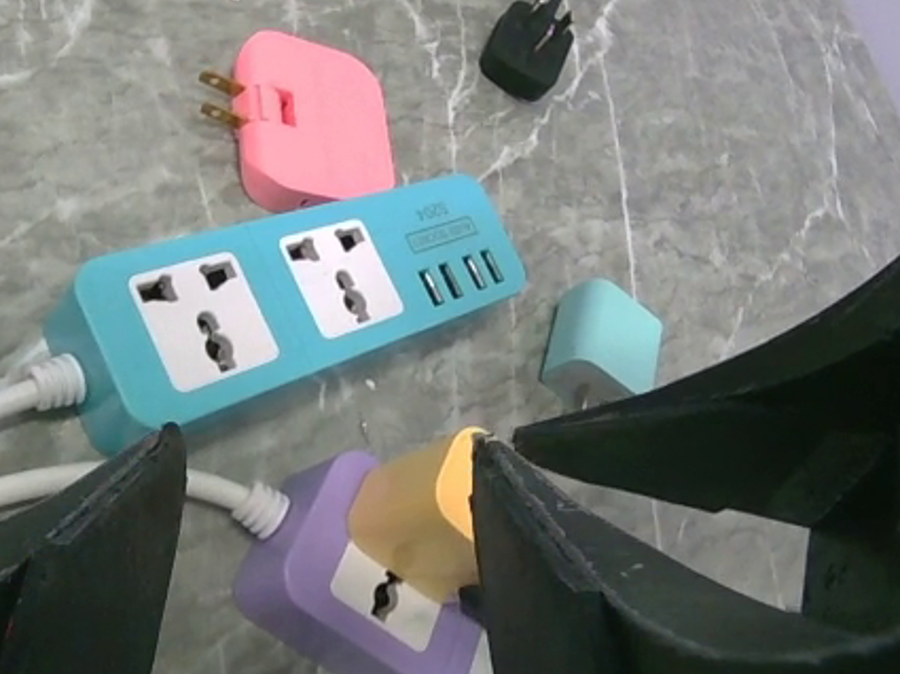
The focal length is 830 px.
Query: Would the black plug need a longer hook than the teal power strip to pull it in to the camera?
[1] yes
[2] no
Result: [1] yes
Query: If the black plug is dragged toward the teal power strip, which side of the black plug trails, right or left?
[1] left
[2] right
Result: [2] right
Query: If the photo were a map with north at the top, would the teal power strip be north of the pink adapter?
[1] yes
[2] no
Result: [2] no
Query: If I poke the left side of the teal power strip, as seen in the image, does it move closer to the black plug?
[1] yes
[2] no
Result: [1] yes
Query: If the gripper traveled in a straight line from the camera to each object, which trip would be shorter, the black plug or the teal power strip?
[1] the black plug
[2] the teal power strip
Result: [2] the teal power strip
